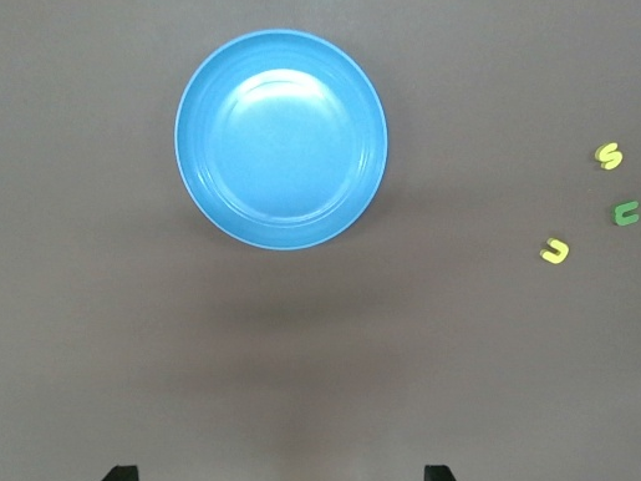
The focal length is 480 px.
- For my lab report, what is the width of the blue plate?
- around 195 millimeters
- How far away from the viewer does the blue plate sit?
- around 461 millimeters
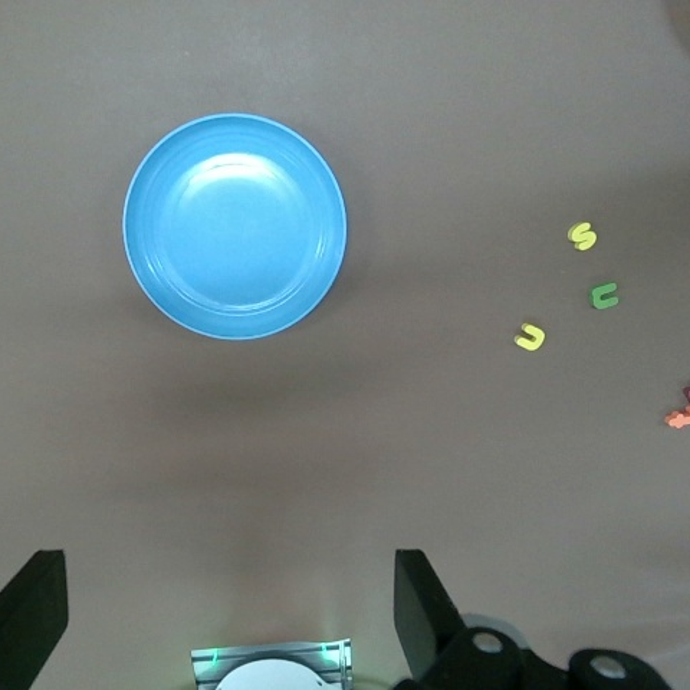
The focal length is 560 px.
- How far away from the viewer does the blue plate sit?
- around 506 millimeters
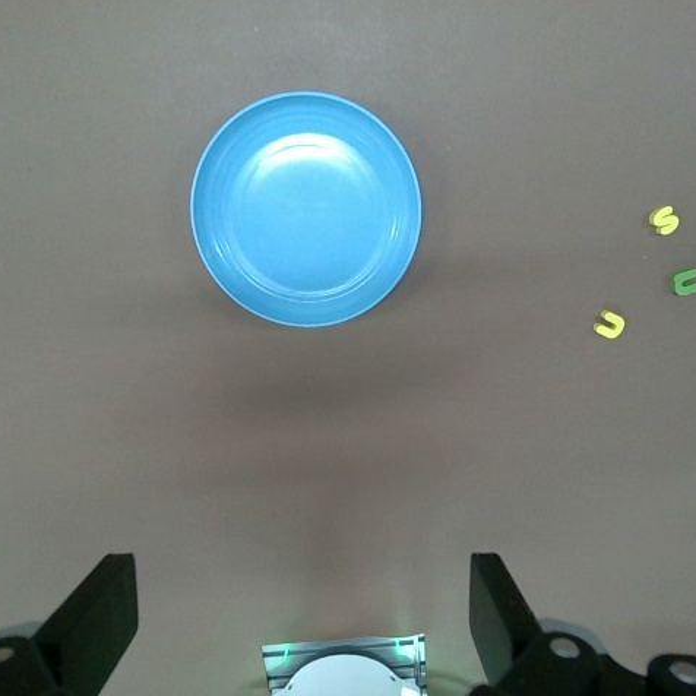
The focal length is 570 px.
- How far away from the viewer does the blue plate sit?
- around 498 millimeters
